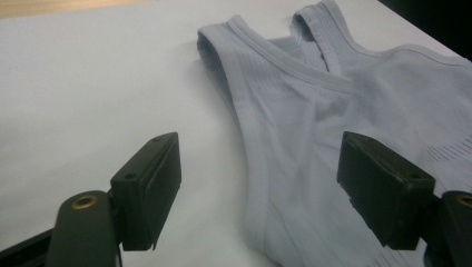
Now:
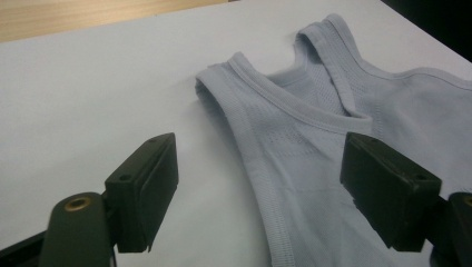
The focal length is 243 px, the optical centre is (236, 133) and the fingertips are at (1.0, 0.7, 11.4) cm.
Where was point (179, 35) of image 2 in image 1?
[180, 10]
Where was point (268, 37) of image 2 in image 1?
[266, 17]
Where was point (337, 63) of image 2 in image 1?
[329, 41]
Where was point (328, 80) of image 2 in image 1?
[319, 55]
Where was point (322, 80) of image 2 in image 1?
[313, 54]
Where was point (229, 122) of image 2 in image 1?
[223, 65]
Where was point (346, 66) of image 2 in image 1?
[337, 44]
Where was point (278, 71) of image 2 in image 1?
[273, 38]
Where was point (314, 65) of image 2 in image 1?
[307, 42]
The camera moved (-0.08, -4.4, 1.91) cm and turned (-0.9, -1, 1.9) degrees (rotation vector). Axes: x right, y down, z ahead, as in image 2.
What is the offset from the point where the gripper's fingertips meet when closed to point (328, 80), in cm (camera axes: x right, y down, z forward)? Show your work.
Same point in image 1: (319, 55)
Lens distortion: small
Without the rotation = (319, 55) rotated by (0.9, 1, -1.9) degrees = (321, 47)
Parallax in y = 47 - 80 = -33 px
Pixels from centre = 47 - 133 = -86 px
Depth = (focal length × move down - pixels from centre × move ahead) / parallax = (243 × (-4.4) - (-86) × 1.91) / (-33) = (-1069.2 - (-164.26)) / (-33) = -904.94 / (-33) = 27.4 cm
Right of the camera ≈ 10.6 cm
Down from the camera ≈ -6.0 cm
From the fingertips = (right, down, depth) - fingertips = (10.6, -6.0, 27.4) - (1.0, 0.7, 11.4) = (9.6, -6.7, 16.0) cm
If I closed now, would that point be between the fingertips? no
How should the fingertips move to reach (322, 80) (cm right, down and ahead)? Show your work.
Same point in image 1: (313, 54)
Lens distortion: small
Without the rotation = (313, 54) rotated by (0.9, 1, -1.9) degrees = (315, 47)
Parallax in y = 47 - 80 = -33 px
Pixels from centre = 47 - 133 = -86 px
Depth = (focal length × move down - pixels from centre × move ahead) / parallax = (243 × (-4.4) - (-86) × 1.91) / (-33) = (-1069.2 - (-164.26)) / (-33) = -904.94 / (-33) = 27.4 cm
Right of the camera = (x - centre x) × depth / focal length = (322 - 236) × 27.4 / 243 = 9.7 cm
Down from the camera = (y - centre y) × depth / focal length = (80 - 133) × 27.4 / 243 = -6.0 cm
From the fingertips = (right, down, depth) - fingertips = (9.7, -6.0, 27.4) - (1.0, 0.7, 11.4) = (8.7, -6.7, 16.0) cm
If I closed now, would that point be between the fingertips? no
